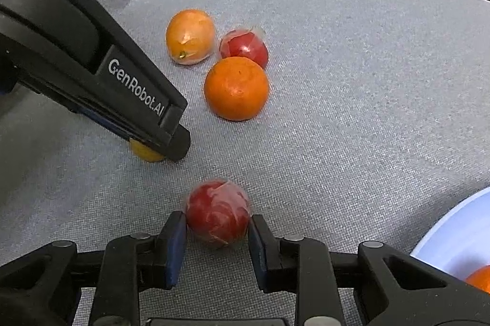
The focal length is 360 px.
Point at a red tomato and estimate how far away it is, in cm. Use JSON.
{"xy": [219, 211], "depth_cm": 13.2}
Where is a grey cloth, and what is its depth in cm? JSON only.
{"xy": [413, 93], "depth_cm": 20.8}
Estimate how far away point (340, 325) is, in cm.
5.7
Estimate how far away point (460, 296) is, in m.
0.058
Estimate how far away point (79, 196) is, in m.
0.202
